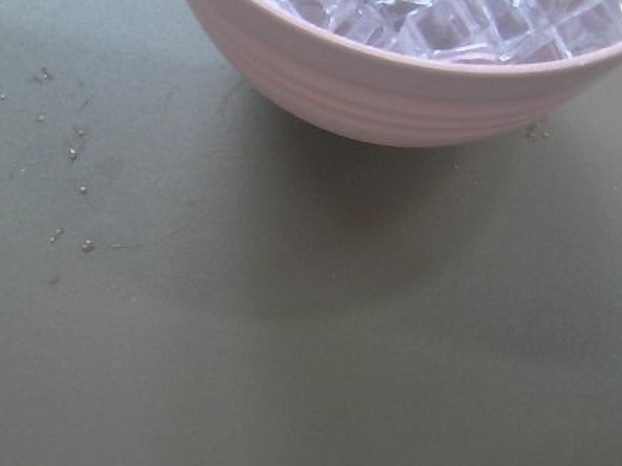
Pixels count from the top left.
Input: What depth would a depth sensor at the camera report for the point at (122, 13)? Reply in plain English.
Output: From the lens, the point at (122, 13) is about 30.4 cm away.
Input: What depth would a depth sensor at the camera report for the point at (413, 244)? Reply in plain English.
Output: In camera coordinates, the point at (413, 244) has a depth of 28.4 cm.
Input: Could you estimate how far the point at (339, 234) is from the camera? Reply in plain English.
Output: The point at (339, 234) is at a depth of 28.0 cm.
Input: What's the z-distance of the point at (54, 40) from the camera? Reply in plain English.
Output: The distance from the camera to the point at (54, 40) is 29.4 cm.
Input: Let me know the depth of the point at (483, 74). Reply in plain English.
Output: The camera sees the point at (483, 74) at a depth of 18.6 cm.
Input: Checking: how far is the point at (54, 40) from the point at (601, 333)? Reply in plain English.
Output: The point at (601, 333) lies at a distance from the point at (54, 40) of about 27.1 cm.
